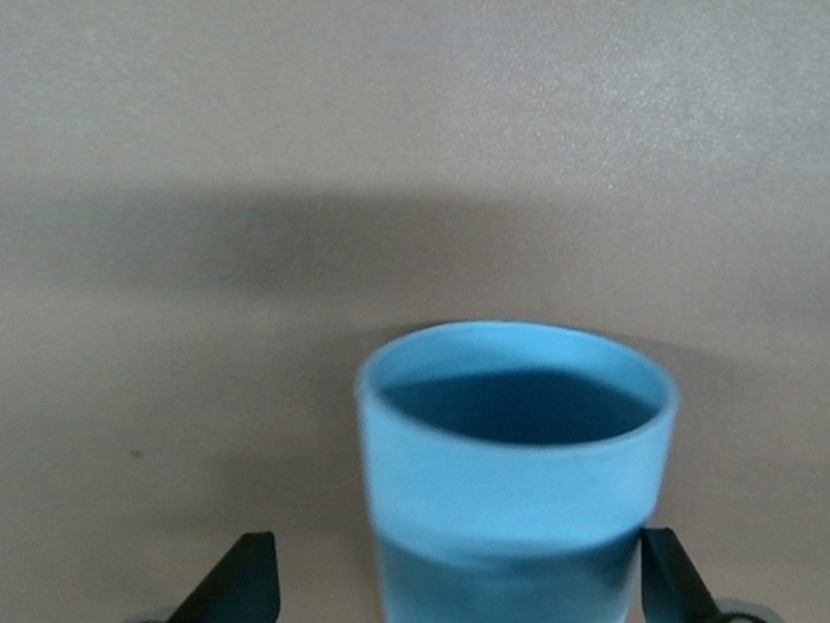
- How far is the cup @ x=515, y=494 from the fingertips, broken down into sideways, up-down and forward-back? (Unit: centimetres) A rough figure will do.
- right: 1 centimetre, up: 2 centimetres, back: 3 centimetres
